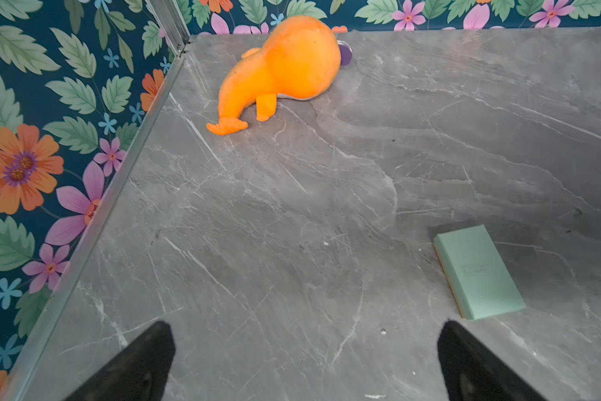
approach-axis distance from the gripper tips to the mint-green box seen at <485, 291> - 13.5 centimeters
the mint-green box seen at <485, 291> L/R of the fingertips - right
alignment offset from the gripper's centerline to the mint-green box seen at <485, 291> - right by 17.4 centimeters; down by 12.9 centimeters
